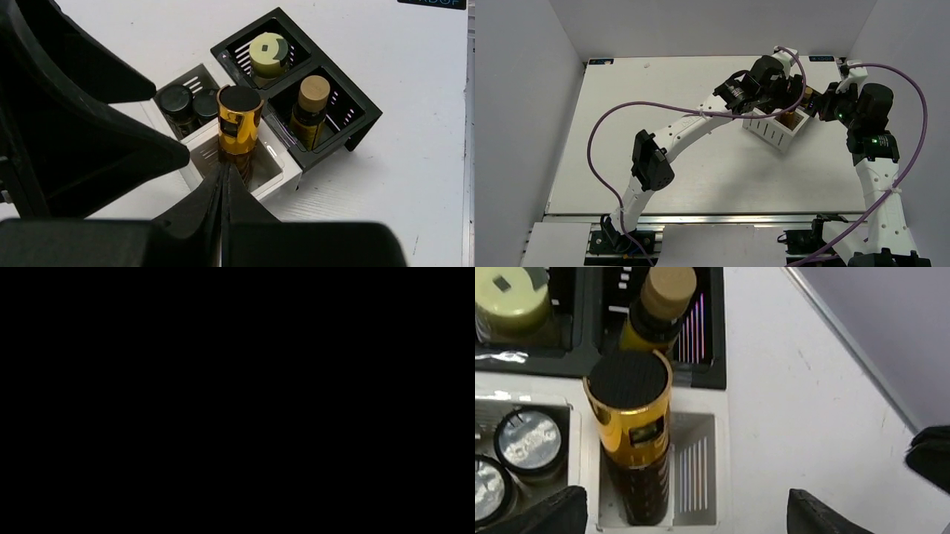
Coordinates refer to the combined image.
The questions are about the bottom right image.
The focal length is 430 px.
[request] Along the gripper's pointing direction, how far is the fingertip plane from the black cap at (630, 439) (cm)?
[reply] 6.0
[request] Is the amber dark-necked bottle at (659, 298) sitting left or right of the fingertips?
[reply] left
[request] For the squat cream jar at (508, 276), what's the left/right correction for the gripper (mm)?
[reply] 113 left
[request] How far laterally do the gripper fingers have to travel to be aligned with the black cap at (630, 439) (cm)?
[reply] 3.1 left
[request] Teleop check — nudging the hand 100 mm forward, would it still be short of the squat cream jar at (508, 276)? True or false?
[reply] true
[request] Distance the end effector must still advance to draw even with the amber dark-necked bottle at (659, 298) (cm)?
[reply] 13.5
